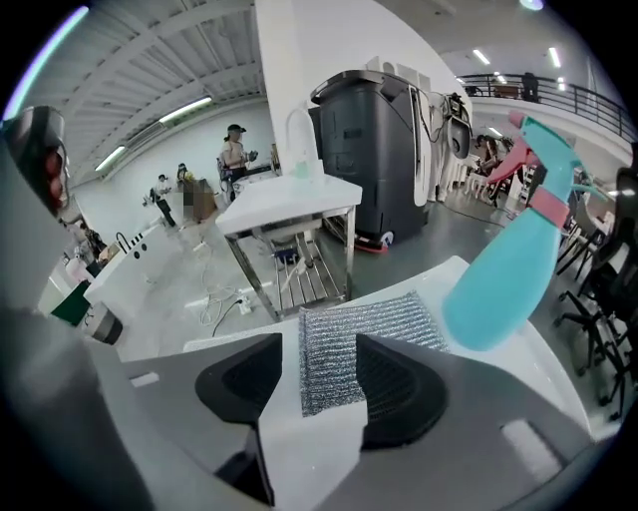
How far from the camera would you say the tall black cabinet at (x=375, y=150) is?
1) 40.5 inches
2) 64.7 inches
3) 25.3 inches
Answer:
3
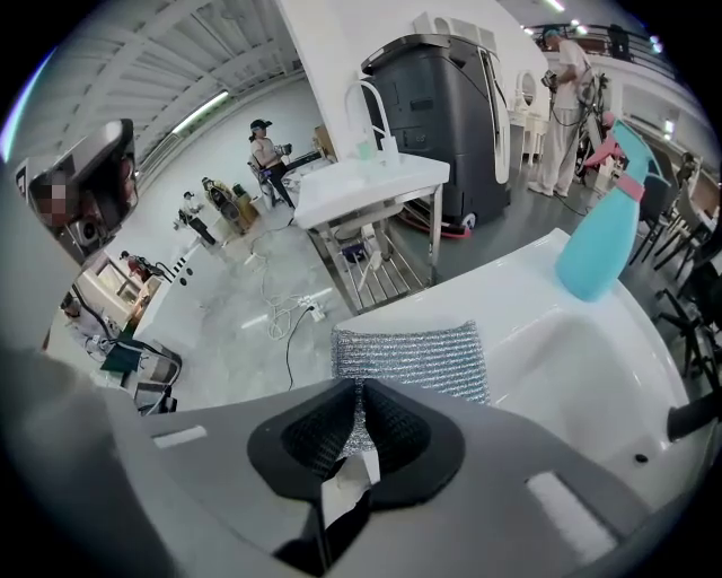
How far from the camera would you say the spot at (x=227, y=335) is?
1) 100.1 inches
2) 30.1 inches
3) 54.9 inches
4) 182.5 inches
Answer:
3
